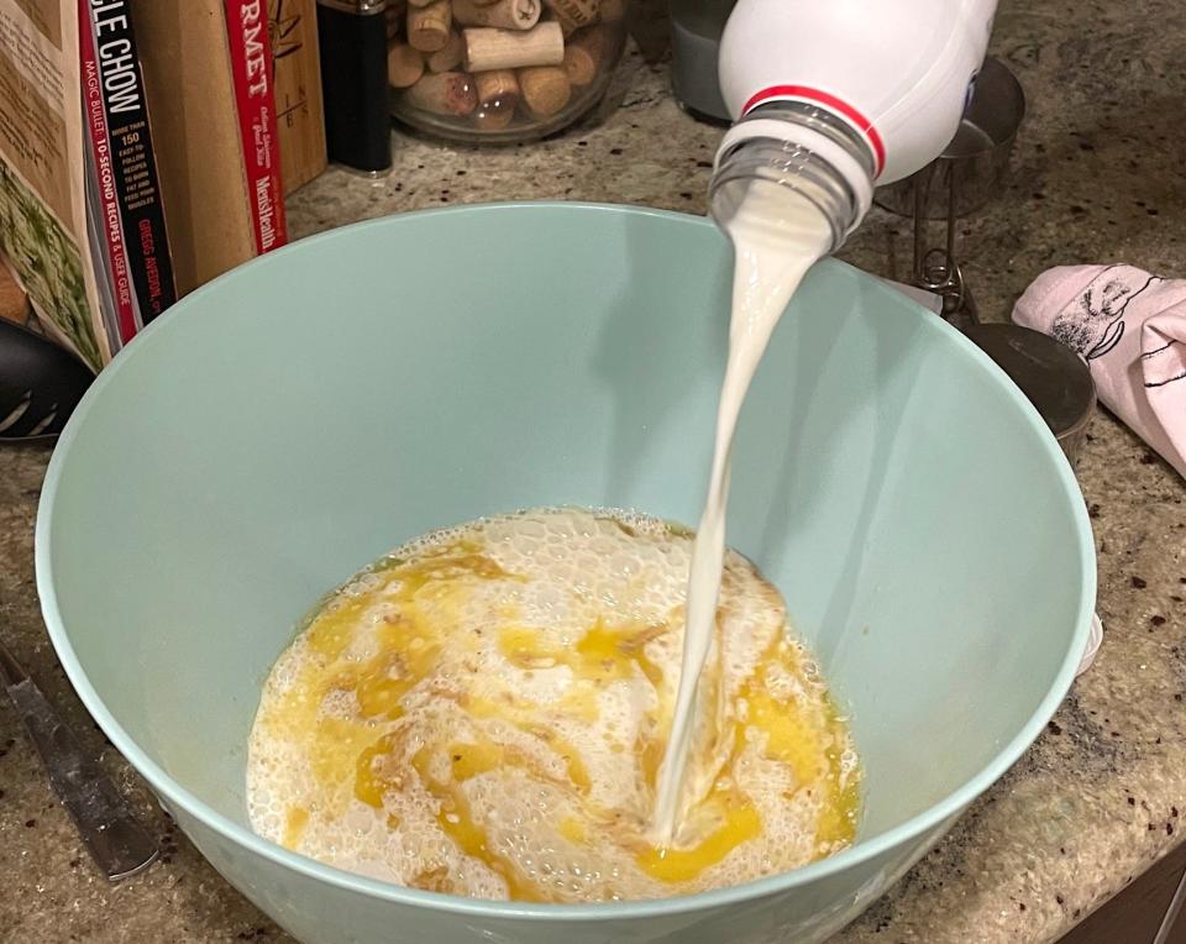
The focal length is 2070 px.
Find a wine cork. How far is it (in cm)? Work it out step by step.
Location: (513, 47)
Endpoints: (466, 51), (563, 43)
Span in pixels = sqrt((563 - 466)^2 + (51 - 43)^2) = 97 px
True span ≈ 4.0 cm
Depth = focal length * true span / span in pixels = 2070 * 4.0 / 97 = 85.4 cm
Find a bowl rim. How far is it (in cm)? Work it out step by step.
Location: (554, 912)
Endpoints: (42, 601), (1072, 675)
Span in pixels = sqrt((1072 - 42)^2 + (675 - 601)^2) = 1033 px
True span ≈ 26.6 cm
Depth = focal length * true span / span in pixels = 2070 * 26.6 / 1033 = 53.3 cm
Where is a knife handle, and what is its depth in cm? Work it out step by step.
Location: (85, 788)
Endpoints: (16, 685), (137, 870)
Span in pixels = sqrt((137 - 16)^2 + (870 - 685)^2) = 221 px
True span ≈ 7.0 cm
Depth = focal length * true span / span in pixels = 2070 * 7.0 / 221 = 65.6 cm
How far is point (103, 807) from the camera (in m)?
0.652
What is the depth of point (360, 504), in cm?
75.6
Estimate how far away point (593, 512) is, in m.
0.790
